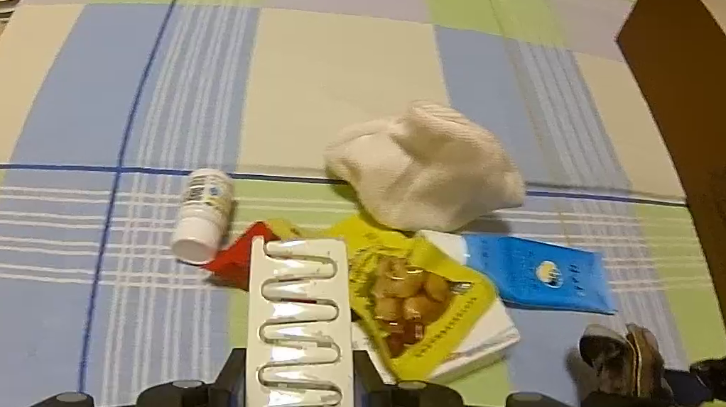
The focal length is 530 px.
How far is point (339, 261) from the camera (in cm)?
14.3
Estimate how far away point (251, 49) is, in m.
0.374
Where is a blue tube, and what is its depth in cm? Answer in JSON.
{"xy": [543, 273], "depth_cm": 29.6}
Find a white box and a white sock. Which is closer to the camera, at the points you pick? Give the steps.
White box: at (479, 344), depth ≈ 24.5 cm
White sock: at (423, 174), depth ≈ 28.3 cm
Compare the depths: 24.5 < 28.3
Closer: white box
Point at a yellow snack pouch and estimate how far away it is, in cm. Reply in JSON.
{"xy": [415, 294], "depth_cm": 24.8}
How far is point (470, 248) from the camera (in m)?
0.277
